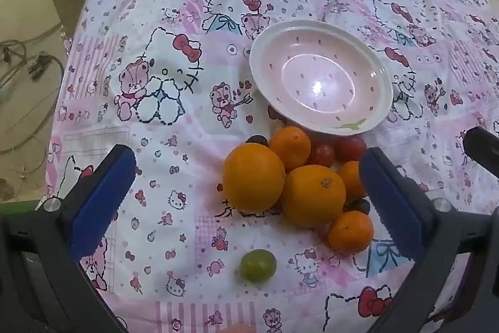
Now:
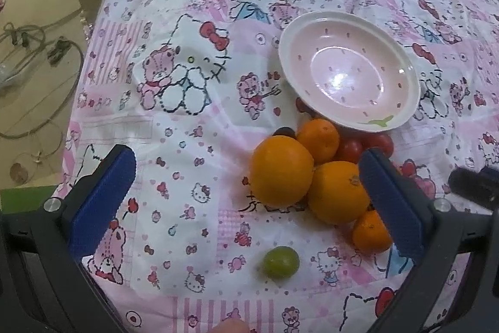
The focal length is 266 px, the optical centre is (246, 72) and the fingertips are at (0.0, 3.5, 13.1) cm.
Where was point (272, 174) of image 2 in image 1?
[245, 180]
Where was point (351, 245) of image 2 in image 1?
[328, 246]
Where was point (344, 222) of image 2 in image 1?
[319, 225]
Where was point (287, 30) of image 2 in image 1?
[259, 40]
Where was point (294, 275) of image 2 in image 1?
[273, 277]
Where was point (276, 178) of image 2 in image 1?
[249, 184]
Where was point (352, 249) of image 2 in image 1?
[330, 251]
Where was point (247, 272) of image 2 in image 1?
[225, 275]
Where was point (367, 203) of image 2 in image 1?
[342, 205]
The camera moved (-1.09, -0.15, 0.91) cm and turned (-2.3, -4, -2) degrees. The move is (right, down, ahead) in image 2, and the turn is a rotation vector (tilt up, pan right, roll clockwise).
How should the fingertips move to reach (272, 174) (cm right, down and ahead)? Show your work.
Same point in image 1: (245, 180)
Lens distortion: too large to triangulate
Depth by eye ≈ 19.8 cm
Right of the camera ≈ 2.0 cm
Down from the camera ≈ 8.0 cm
From the fingertips = (right, down, depth) - fingertips = (2.0, 8.0, 19.8) - (0.0, 3.5, 13.1) = (2.0, 4.5, 6.7) cm
Is that point where the fingertips would close? no
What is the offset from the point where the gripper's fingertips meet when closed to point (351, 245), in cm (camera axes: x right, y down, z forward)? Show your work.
Same point in image 1: (328, 246)
Lens distortion: too large to triangulate
Depth by eye ≈ 19.4 cm
Right of the camera ≈ 9.8 cm
Down from the camera ≈ 16.0 cm
From the fingertips = (right, down, depth) - fingertips = (9.8, 16.0, 19.4) - (0.0, 3.5, 13.1) = (9.8, 12.5, 6.3) cm
Is that point where the fingertips would close? no
